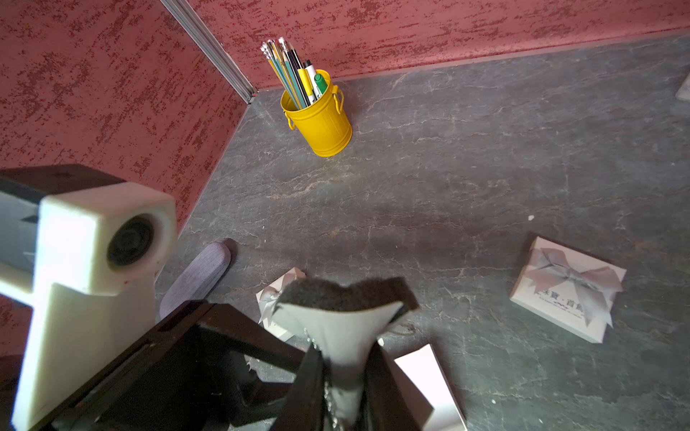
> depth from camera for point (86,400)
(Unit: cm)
It's 9.2 cm away.
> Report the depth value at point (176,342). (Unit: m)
The depth is 0.115 m.
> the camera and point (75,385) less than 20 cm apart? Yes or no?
Yes.
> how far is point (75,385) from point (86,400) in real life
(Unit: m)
Just about 0.010 m.
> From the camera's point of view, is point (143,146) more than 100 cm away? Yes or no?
No.
